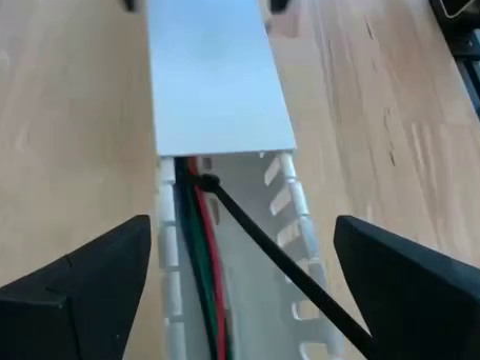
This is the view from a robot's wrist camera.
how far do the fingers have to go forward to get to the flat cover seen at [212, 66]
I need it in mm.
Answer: 43
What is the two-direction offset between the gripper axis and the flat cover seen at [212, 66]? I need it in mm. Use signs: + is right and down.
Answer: (-7, -49)
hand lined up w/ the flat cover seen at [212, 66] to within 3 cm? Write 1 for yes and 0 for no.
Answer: 0
